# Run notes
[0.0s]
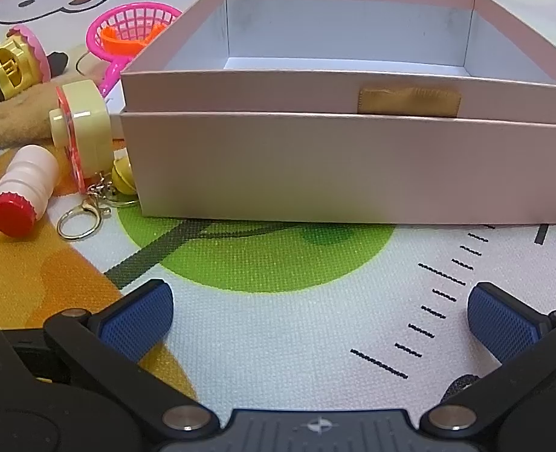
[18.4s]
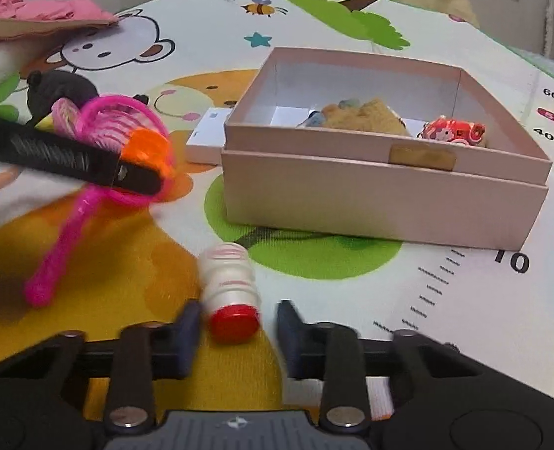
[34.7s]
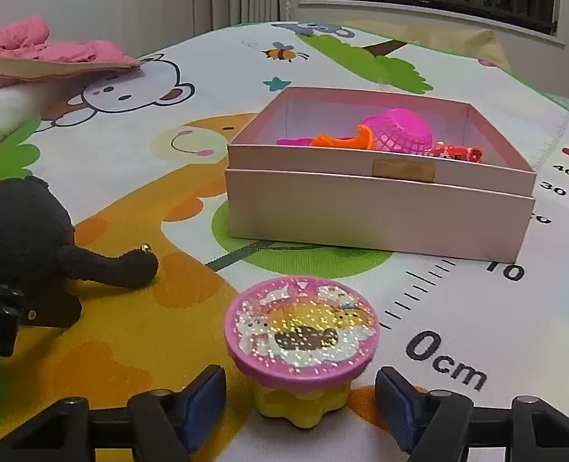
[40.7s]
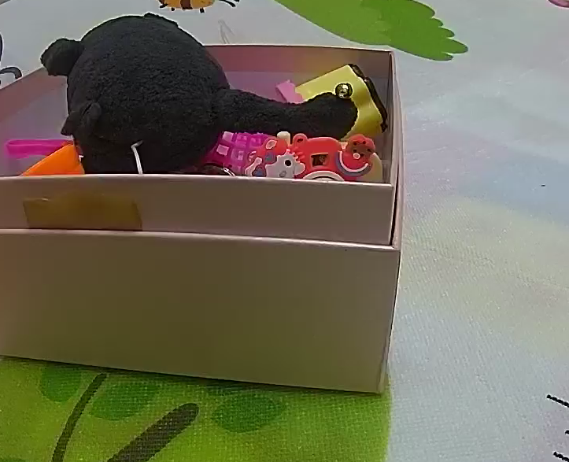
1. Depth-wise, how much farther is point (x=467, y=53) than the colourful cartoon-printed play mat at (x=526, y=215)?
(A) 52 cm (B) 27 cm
(B) 27 cm
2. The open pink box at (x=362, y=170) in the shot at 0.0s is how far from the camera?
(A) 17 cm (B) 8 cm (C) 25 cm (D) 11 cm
(A) 17 cm
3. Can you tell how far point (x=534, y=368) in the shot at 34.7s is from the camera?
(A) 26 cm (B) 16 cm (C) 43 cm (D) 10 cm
(B) 16 cm
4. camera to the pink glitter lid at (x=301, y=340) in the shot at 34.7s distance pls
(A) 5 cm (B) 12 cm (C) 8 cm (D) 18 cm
(B) 12 cm
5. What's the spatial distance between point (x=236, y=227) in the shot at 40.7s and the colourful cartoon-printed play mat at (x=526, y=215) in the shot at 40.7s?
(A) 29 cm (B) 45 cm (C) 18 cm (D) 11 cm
(C) 18 cm
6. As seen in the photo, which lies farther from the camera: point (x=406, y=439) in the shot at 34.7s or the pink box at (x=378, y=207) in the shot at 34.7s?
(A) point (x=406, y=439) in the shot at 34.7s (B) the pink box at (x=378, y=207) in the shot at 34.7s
(B) the pink box at (x=378, y=207) in the shot at 34.7s
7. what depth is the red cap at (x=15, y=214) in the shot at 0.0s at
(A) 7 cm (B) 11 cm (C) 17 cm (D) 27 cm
(C) 17 cm
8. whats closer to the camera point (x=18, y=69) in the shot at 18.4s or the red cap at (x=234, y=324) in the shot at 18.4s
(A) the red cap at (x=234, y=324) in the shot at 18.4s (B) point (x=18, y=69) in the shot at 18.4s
(A) the red cap at (x=234, y=324) in the shot at 18.4s
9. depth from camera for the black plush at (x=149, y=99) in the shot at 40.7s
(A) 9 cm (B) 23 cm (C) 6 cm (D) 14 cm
(B) 23 cm
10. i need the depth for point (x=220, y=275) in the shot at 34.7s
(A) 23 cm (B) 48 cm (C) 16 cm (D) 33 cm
(A) 23 cm
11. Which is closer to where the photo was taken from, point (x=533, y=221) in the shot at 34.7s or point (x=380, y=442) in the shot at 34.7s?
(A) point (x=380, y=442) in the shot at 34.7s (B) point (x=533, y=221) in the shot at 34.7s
(A) point (x=380, y=442) in the shot at 34.7s
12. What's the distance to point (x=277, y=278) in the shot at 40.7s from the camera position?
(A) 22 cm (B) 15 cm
(B) 15 cm
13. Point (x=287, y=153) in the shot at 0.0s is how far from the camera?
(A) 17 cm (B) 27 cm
(A) 17 cm
